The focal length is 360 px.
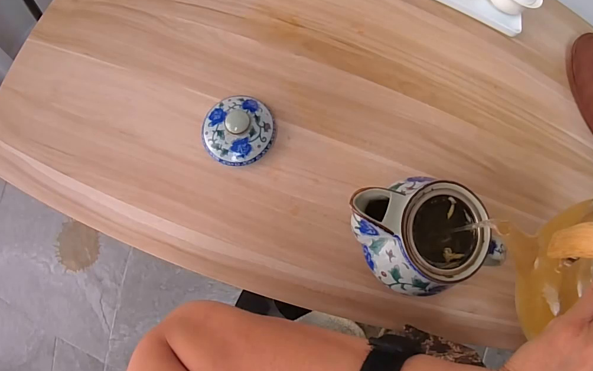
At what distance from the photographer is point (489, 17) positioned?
1.382 ft

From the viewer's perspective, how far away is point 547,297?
0.626 feet

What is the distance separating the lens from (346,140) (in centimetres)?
37.1

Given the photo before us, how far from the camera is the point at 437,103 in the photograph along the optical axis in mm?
394

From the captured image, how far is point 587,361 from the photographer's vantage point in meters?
0.114

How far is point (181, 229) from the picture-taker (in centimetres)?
34.0

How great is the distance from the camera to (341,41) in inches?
15.61

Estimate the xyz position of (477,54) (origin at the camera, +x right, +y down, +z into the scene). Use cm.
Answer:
(23.6, -17.8, 41.9)

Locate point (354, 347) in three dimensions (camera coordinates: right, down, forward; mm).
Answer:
(31, 94, 192)

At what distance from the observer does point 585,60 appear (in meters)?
0.418

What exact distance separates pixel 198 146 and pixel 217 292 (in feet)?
2.416

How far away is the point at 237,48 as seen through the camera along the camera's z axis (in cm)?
38.0

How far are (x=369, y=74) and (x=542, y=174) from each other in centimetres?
25.8

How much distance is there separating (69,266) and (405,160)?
1.052m

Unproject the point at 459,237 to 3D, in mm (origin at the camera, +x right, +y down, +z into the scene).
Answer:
(144, 47, 297)
